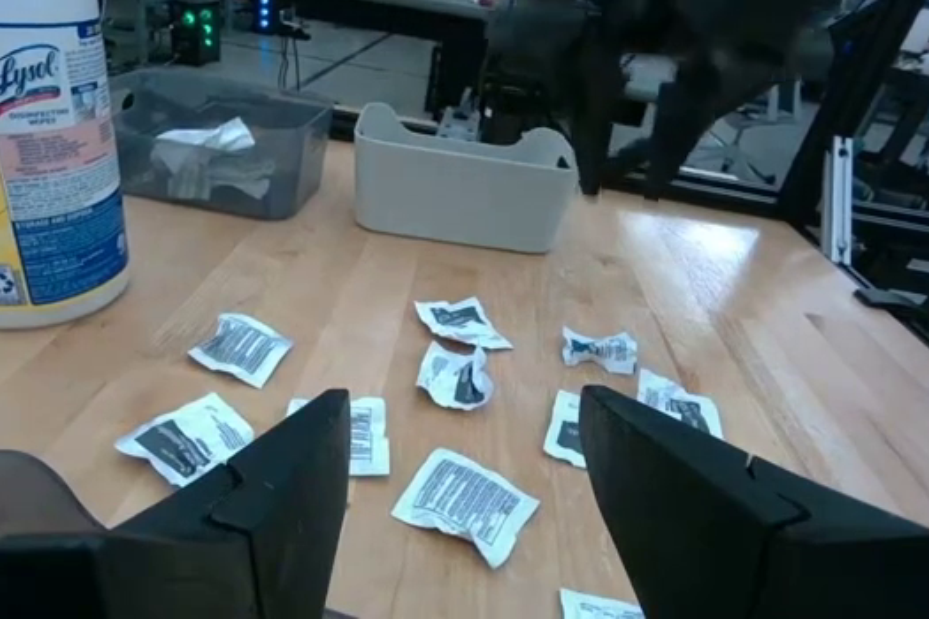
Only counting the approach direction, the packets @ <460, 501> is forward of the fingertip plane by twelve centimetres.
To be aimed dead at the packets @ <460, 501>, I should move in my camera view down.
